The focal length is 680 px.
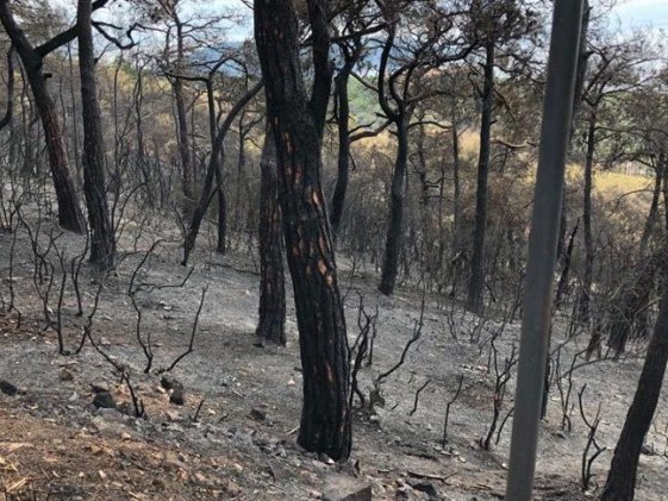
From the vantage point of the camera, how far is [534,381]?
192cm

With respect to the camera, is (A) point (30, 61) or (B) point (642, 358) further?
(B) point (642, 358)

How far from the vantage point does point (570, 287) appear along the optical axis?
53.8 ft

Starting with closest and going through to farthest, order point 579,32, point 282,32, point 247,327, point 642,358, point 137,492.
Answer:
point 579,32
point 137,492
point 282,32
point 247,327
point 642,358

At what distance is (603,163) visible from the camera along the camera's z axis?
19823mm

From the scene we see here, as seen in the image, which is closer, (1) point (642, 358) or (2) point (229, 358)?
(2) point (229, 358)

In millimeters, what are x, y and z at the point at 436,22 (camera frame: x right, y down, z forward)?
(1862, -4167, 12413)

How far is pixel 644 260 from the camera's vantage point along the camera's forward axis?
1271 centimetres

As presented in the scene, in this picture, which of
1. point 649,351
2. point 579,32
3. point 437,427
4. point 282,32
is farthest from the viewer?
point 437,427

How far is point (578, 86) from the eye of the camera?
27.3 feet

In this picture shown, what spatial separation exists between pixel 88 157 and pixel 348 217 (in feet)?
50.7

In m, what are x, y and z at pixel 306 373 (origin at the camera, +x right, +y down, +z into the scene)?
(-0.17, 0.77, 4.22)

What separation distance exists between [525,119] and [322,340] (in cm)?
1519

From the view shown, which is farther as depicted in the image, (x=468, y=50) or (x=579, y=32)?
(x=468, y=50)

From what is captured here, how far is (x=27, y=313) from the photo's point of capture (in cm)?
601

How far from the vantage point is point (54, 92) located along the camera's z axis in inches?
1336

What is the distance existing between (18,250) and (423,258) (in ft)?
41.4

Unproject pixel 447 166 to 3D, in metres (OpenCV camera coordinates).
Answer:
(4.70, -3.52, 28.36)

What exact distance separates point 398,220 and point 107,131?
2894 centimetres

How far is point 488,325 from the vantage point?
12.2 meters

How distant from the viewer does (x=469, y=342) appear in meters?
10.4

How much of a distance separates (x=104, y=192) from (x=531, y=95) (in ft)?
38.1

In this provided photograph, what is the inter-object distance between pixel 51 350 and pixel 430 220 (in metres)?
18.2
